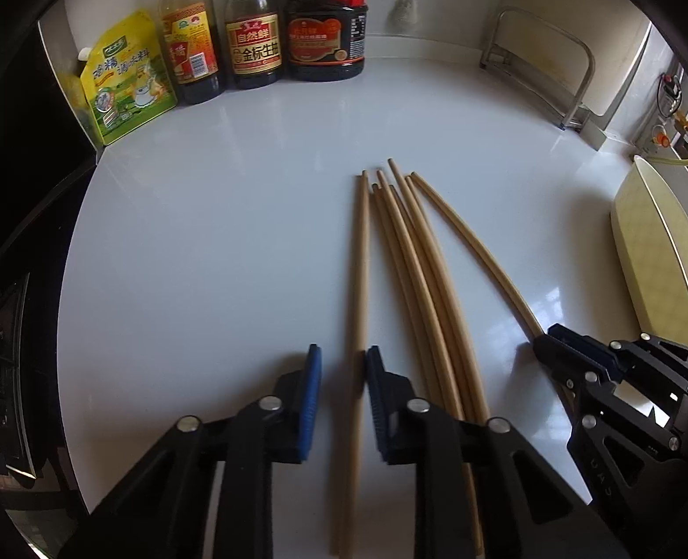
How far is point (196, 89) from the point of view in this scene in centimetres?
23.2

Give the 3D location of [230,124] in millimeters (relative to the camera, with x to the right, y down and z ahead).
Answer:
(-113, -156, 220)

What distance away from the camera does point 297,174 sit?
18.4 centimetres

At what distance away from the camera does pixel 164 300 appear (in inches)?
5.46

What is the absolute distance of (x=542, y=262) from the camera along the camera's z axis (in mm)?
158

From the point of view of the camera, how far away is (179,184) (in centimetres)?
18.2

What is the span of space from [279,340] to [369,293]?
0.178 feet

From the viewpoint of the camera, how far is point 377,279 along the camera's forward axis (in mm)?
148

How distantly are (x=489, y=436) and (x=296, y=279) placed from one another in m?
0.120

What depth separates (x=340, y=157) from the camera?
0.632 ft

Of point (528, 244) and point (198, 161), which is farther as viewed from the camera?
point (198, 161)

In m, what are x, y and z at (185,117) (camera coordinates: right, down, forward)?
(-0.189, -0.195, 0.237)

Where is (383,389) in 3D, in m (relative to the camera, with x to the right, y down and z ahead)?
(0.014, 0.038, 0.086)

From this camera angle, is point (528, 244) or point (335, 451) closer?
point (335, 451)

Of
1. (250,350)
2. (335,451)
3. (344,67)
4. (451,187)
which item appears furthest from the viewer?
(344,67)

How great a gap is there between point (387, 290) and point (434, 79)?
341 mm

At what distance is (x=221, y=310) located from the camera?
5.41 inches

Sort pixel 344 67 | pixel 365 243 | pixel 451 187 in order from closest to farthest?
1. pixel 365 243
2. pixel 451 187
3. pixel 344 67

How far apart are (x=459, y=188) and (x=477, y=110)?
0.173m

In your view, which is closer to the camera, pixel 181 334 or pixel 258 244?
pixel 181 334

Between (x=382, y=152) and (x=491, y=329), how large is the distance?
153mm

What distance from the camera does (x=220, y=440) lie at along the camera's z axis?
0.207 ft

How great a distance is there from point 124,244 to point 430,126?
289mm
